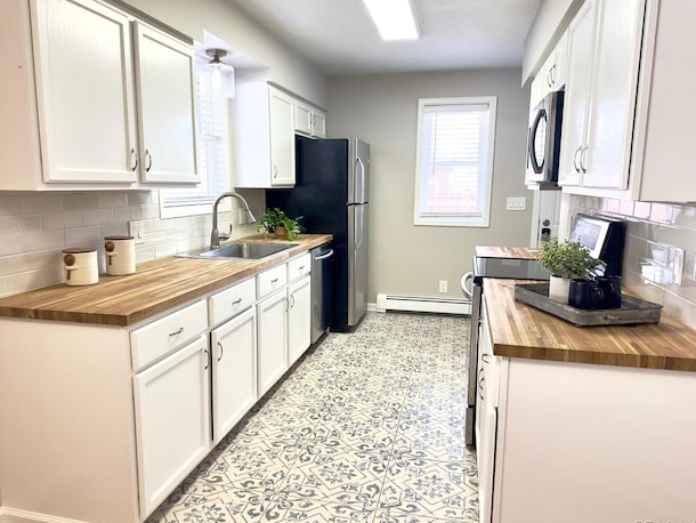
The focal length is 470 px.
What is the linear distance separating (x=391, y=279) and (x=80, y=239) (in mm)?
3289

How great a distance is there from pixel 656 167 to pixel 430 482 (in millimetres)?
1556

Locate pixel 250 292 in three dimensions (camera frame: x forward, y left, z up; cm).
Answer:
(254, 52, -17)

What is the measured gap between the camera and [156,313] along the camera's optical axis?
1.73 metres

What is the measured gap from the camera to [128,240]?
217 cm

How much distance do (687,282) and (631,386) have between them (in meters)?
0.47

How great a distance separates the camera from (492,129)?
4506 mm

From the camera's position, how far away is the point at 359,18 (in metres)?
3.10

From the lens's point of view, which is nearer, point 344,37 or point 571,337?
point 571,337

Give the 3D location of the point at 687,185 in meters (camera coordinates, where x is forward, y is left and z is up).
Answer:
(1.32, -0.94, 0.21)

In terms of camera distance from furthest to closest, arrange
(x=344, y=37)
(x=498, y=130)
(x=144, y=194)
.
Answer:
(x=498, y=130), (x=344, y=37), (x=144, y=194)

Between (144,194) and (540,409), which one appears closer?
(540,409)

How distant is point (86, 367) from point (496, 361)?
138cm

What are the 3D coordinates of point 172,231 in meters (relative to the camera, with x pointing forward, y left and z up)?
(2.80, 1.04, 0.18)

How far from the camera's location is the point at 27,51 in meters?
1.53

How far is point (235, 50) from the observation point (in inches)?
116

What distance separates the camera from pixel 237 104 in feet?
11.4

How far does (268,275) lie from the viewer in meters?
2.77

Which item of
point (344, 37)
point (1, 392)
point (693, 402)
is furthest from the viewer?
point (344, 37)

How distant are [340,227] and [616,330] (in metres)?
2.75

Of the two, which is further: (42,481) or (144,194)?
(144,194)

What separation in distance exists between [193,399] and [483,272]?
4.94ft

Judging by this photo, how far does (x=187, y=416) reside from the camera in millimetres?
1993
